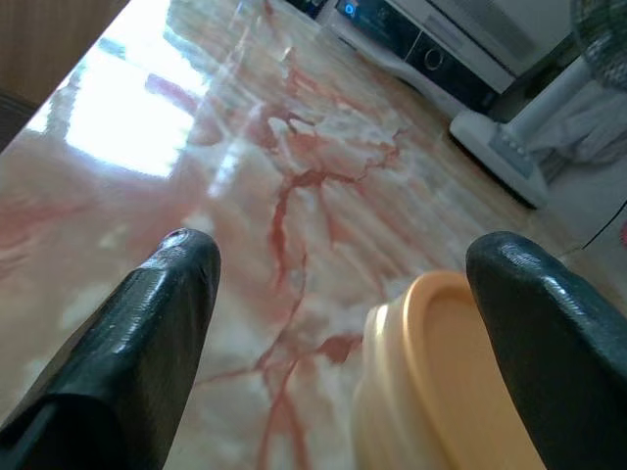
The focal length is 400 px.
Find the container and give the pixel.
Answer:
(452,383)

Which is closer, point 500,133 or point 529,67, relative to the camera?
point 500,133

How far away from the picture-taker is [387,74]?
79.0cm

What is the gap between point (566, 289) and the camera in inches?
2.88

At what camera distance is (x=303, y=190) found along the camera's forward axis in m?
0.299

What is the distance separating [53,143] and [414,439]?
0.206 meters

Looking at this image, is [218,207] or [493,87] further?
[493,87]

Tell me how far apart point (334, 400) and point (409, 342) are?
0.204ft

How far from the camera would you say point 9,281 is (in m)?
0.140

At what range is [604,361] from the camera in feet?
0.198

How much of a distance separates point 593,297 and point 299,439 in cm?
13.1

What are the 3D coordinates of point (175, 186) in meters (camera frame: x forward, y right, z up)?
(0.222, -0.081, 0.029)

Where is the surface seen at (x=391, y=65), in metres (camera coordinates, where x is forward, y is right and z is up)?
(0.921, 0.165, 0.401)

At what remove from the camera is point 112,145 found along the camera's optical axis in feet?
0.702

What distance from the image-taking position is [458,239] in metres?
0.414

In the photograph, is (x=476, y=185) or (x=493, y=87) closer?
(x=476, y=185)

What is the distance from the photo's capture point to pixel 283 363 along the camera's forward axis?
0.607ft

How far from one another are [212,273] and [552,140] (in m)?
1.065
